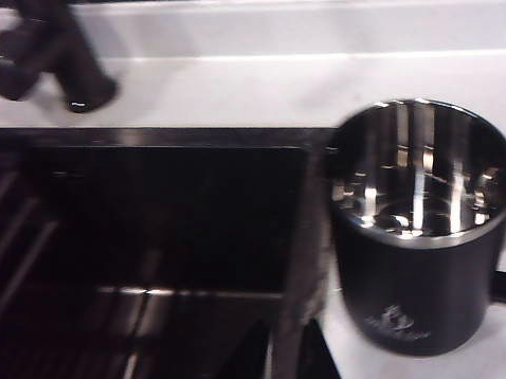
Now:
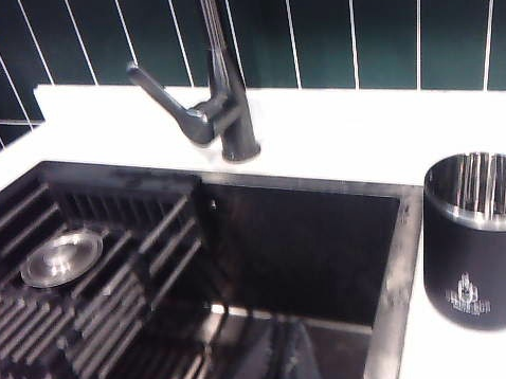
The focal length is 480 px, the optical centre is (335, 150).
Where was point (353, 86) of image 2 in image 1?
out of view
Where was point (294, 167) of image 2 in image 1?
[166, 113]
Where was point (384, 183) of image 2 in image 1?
[285, 128]
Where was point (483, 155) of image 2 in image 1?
[412, 106]
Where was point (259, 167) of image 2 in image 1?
[117, 116]
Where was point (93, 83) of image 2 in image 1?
out of view
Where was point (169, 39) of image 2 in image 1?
out of view
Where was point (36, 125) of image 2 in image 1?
out of view
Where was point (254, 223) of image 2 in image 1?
[119, 194]
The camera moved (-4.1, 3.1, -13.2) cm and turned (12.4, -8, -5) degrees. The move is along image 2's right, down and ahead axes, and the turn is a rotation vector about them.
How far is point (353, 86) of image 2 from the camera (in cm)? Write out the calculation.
Match in image 1: out of view, so can't triangulate
Depth by eye ≈ 61.2 cm
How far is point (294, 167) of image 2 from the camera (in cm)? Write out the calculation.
Match in image 1: (166, 113)
Lens distortion: small
Corrected for the turn = (166, 113) rotated by (-12.4, 8, 5) degrees = (237, 206)
Shift in x = 237 − 294 = -57 px
Pixels from centre = 237 − 335 = -98 px
Depth = (focal length × move right − pixels from centre × move ahead) / shift = (480 × (-4.1) − (-98) × (-13.2)) / (-57) = (-1968 − 1293.6) / (-57) = -3261.6 / (-57) = 57.2 cm
